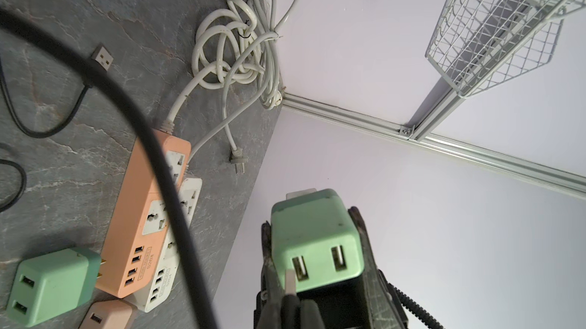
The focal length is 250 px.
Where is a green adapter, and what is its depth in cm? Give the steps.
Location: (54, 281)
Edges: (41, 255), (64, 312)
Size in the image = sqrt((64 - 41)^2 + (312 - 255)^2) = 61 px
Real size ≈ 4.5 cm
Distance = focal length * real size / size in the image = 250 * 4.5 / 61 = 18.4 cm
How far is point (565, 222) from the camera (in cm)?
67.6
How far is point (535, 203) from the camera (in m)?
0.69
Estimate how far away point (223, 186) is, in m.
0.50
